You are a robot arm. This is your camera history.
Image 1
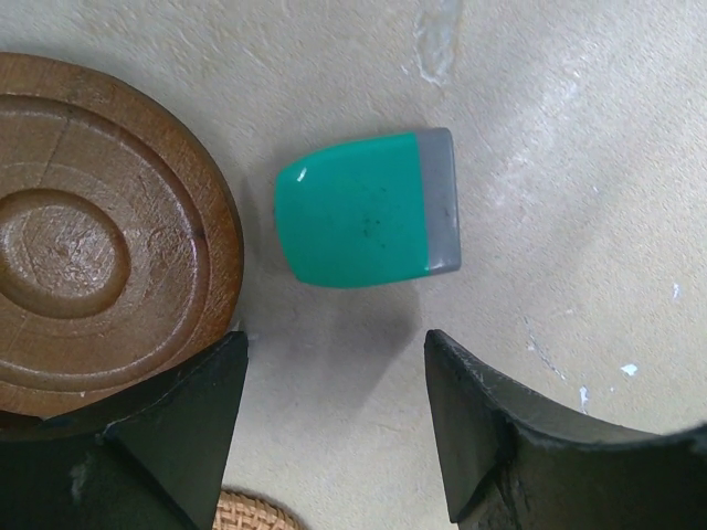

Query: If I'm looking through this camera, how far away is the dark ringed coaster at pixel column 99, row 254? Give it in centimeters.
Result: 12.9 centimeters.
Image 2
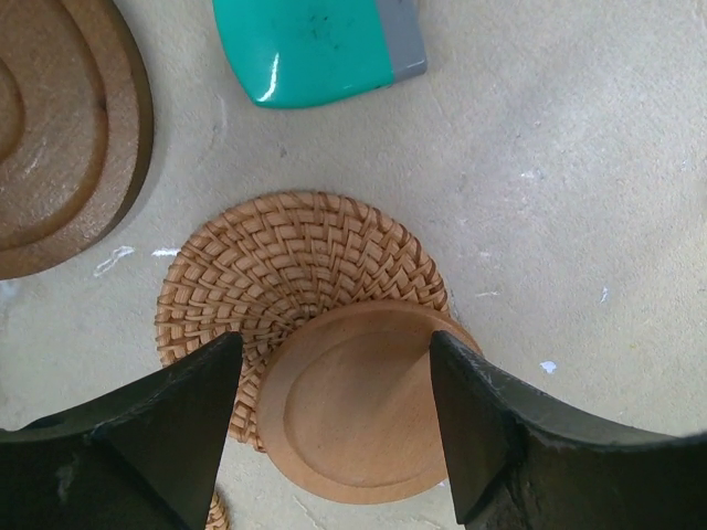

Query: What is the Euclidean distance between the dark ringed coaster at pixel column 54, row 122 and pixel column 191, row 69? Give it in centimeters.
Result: 4.3 centimeters.
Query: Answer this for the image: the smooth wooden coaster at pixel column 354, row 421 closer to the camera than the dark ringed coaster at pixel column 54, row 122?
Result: No.
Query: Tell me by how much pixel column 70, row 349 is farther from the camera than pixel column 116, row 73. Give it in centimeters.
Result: 3.6 centimeters.
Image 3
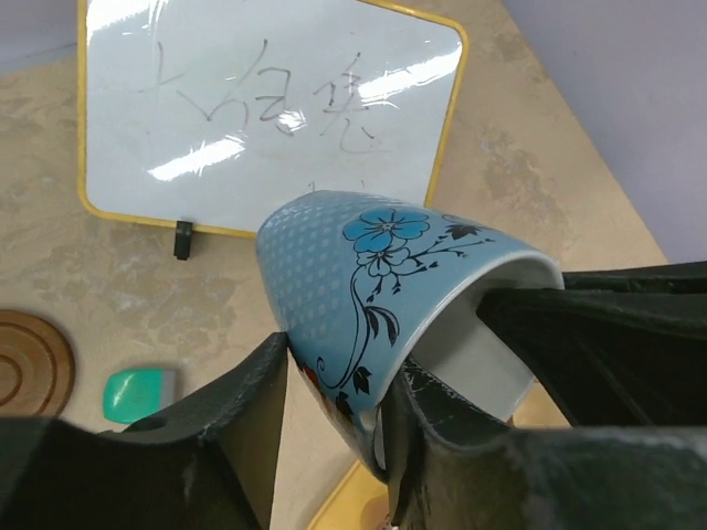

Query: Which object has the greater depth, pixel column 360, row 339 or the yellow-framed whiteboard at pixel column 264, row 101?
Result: The yellow-framed whiteboard at pixel column 264, row 101.
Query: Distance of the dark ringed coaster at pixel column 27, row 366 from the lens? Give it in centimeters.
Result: 33.1 centimeters.
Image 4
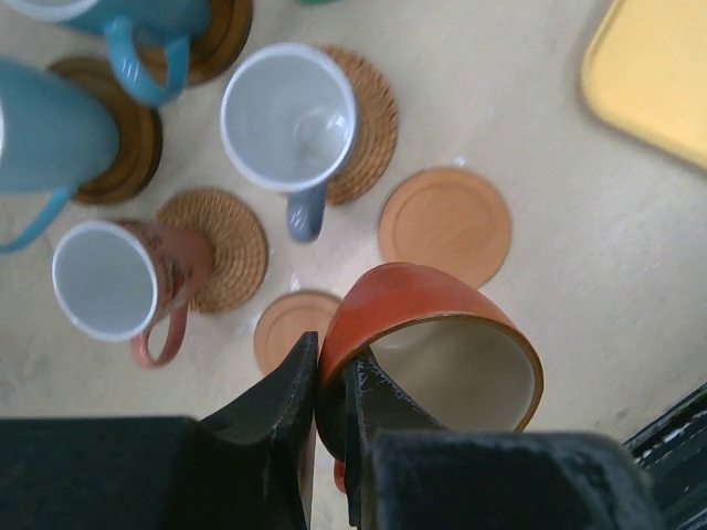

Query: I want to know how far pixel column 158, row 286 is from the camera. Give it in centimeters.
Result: 23.9 centimeters.
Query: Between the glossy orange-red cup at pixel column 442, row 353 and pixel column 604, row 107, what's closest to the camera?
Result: The glossy orange-red cup at pixel column 442, row 353.
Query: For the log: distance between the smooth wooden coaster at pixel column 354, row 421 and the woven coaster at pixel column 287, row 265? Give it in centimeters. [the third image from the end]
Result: 6.5 centimeters.
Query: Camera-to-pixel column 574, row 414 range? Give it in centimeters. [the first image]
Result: 8.0 centimeters.
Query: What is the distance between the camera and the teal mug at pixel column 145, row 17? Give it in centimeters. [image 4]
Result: 22.6 centimeters.
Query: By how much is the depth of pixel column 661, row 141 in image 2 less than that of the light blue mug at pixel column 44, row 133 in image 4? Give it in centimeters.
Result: 8.8 centimeters.
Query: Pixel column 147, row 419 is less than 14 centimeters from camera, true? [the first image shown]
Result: Yes.
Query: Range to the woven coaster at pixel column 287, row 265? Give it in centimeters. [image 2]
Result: 15.1 centimeters.
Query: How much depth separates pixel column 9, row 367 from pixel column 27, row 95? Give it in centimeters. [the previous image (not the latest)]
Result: 5.8 centimeters.
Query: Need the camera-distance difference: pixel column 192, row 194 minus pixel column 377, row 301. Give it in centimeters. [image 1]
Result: -2.8 centimeters.
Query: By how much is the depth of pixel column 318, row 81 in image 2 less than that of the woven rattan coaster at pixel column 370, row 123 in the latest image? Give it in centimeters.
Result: 17.5 centimeters.
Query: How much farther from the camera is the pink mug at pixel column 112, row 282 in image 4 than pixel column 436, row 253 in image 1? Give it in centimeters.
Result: 15.3 centimeters.
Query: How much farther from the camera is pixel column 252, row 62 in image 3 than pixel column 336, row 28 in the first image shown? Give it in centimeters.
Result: 21.4 centimeters.
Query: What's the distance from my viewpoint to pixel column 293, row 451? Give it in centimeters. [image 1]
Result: 17.0 centimeters.
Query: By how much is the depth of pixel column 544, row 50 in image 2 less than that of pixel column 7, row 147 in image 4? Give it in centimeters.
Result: 8.2 centimeters.
